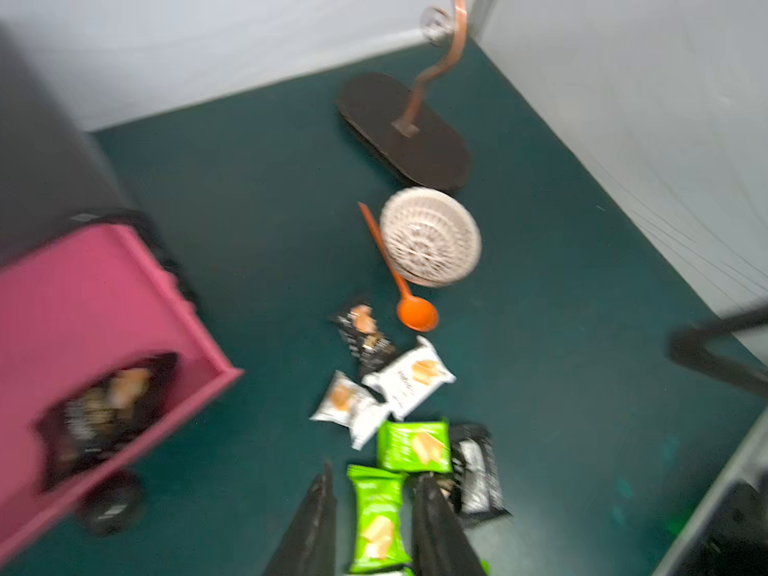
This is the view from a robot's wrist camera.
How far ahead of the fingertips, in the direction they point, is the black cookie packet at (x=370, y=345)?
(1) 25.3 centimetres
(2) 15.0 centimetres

1

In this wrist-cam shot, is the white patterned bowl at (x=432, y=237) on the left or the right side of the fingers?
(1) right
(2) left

1

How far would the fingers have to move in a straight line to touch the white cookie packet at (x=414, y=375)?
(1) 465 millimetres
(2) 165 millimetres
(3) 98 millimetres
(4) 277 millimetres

4

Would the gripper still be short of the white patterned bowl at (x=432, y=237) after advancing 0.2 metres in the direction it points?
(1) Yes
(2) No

1

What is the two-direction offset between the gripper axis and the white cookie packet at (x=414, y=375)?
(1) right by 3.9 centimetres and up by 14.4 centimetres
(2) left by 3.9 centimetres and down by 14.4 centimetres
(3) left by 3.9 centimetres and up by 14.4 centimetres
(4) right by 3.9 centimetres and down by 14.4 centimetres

4

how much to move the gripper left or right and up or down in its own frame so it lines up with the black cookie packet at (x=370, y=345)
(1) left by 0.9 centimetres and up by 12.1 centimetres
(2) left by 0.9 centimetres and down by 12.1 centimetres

2

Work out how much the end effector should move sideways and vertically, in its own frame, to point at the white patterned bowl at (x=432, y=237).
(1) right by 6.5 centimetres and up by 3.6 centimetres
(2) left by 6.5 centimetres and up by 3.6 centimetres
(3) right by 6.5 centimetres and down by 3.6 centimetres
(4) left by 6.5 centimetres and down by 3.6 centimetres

3

